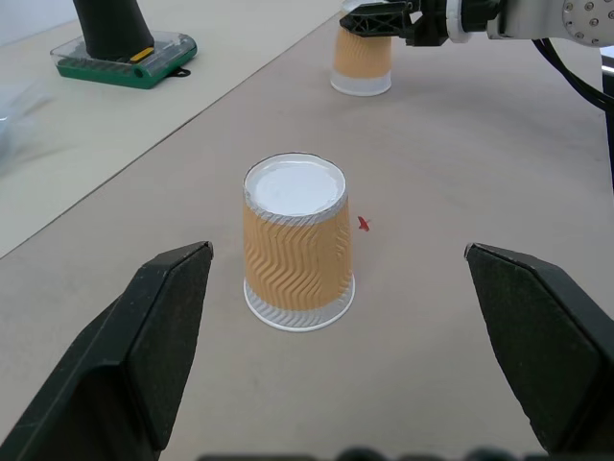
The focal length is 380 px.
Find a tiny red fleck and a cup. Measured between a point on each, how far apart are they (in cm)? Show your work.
Tiny red fleck: pixel (363, 221), depth ≈ 28.1 cm
Cup: pixel (299, 285), depth ≈ 20.2 cm
Gap across the image ≈ 5.8 cm
Depth gap = 28.1 − 20.2 = 7.9 cm
Straight-line distance = √(gap across the image² + depth gap²) = √(5.8² + 7.9²) = 9.8 cm
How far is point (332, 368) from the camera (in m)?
0.204
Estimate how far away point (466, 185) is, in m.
0.308
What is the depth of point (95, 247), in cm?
26.9
